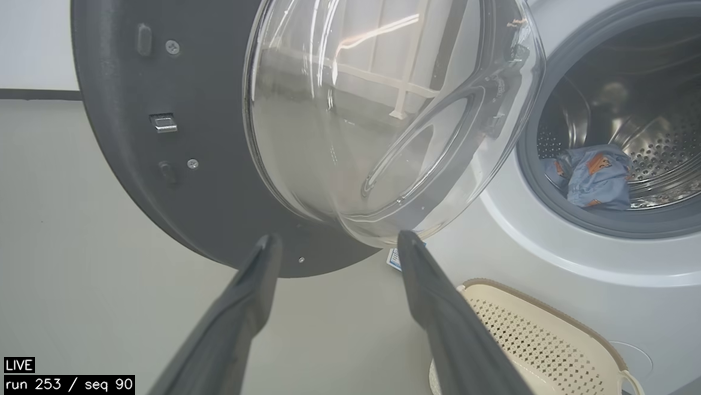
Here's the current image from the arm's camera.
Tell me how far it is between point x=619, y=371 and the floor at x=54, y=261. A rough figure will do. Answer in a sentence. My estimate is 1.03 metres.
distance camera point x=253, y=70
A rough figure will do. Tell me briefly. About 0.17 metres from the camera.
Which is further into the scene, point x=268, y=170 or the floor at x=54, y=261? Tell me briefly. Probably the floor at x=54, y=261.
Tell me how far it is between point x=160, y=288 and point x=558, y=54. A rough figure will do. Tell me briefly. About 0.77 metres, straight-line.
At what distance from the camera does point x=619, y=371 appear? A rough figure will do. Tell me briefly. About 0.44 metres.
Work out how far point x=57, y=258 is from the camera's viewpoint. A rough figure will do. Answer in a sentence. Its depth is about 0.57 metres.
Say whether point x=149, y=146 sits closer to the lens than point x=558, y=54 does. yep
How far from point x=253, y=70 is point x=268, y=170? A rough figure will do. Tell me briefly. Close to 0.07 metres.
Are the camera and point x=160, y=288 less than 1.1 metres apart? yep
